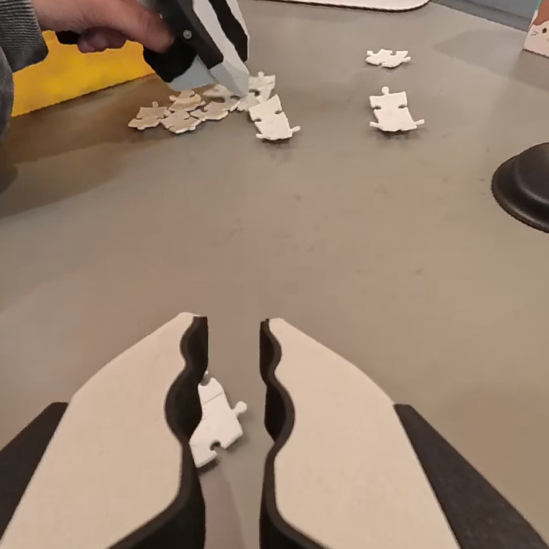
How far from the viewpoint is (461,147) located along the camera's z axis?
0.361 metres

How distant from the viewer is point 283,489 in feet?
0.231

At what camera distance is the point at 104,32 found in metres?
0.373

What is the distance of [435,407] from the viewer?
209mm

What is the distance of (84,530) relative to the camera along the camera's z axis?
0.060 metres

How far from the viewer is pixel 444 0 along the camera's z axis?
0.560 metres

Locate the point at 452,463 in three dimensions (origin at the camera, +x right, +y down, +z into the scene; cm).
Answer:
(3.1, 3.4, 7.9)

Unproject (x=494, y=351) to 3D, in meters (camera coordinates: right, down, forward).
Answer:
(0.106, 0.041, 0.231)

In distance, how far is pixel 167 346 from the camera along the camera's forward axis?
0.108m

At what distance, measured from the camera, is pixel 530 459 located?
190mm

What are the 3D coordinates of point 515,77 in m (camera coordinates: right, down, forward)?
(0.191, -0.148, 0.429)

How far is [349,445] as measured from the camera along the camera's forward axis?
0.081 metres
